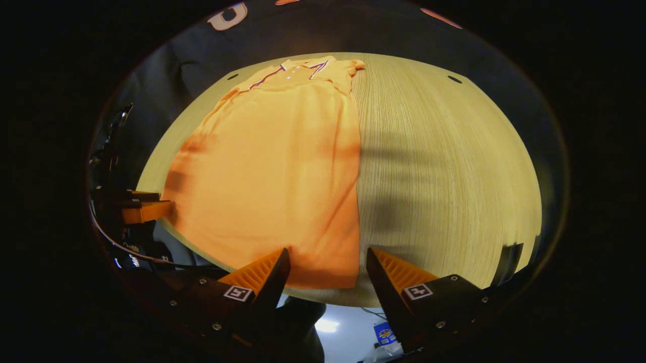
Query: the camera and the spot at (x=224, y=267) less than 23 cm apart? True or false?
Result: true
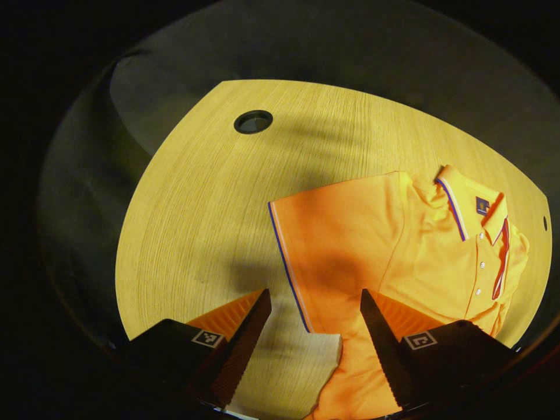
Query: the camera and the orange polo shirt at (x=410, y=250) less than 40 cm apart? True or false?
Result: true
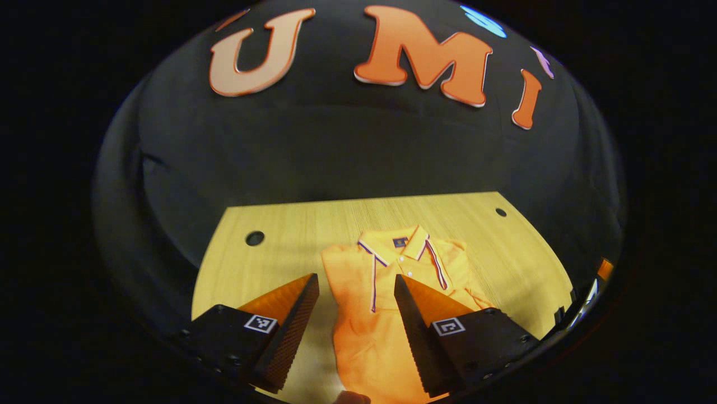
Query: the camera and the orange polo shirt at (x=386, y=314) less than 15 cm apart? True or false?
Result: false
